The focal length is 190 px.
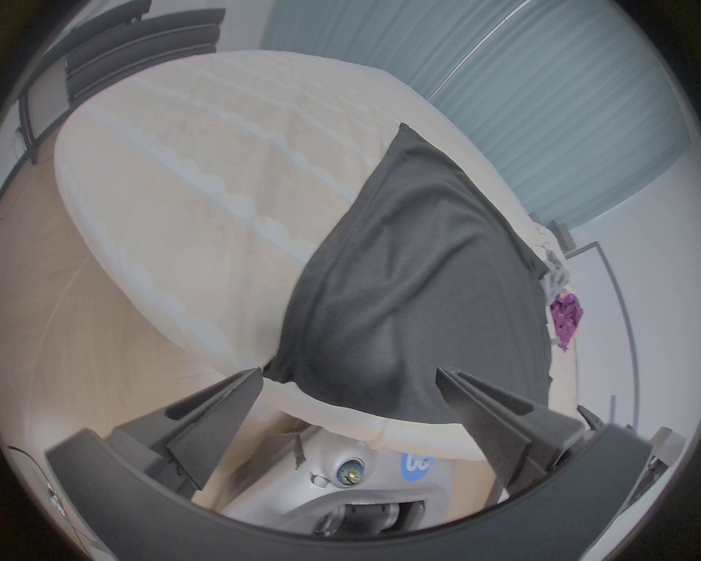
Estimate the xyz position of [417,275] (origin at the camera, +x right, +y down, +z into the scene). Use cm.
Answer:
(5.7, -0.4, 15.4)

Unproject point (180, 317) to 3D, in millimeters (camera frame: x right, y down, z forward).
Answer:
(-97, 21, 85)

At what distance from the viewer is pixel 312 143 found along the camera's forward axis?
16.7 centimetres

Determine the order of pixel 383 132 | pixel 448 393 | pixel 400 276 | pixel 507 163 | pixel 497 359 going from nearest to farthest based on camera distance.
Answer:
pixel 448 393 < pixel 400 276 < pixel 497 359 < pixel 383 132 < pixel 507 163

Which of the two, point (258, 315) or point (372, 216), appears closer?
point (258, 315)

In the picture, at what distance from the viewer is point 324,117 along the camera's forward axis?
199 millimetres

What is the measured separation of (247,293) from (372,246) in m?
0.095

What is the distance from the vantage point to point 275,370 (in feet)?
0.325

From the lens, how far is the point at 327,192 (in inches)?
5.99

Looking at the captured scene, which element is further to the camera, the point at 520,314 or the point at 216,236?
the point at 520,314

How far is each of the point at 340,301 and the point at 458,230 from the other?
0.646ft

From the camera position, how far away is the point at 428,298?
15.2cm

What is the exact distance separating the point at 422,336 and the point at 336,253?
3.57 inches

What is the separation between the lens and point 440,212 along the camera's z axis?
21.5 cm

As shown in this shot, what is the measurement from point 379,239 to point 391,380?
0.107 m

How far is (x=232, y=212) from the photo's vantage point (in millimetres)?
108

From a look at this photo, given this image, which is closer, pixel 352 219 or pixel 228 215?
pixel 228 215

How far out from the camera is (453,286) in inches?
6.93

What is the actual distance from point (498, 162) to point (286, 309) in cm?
184.9

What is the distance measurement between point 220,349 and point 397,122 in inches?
18.42

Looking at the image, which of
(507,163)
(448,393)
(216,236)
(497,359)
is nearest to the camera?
(448,393)

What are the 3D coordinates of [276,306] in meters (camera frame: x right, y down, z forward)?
(-0.042, 0.015, 0.106)

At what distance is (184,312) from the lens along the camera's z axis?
0.283ft
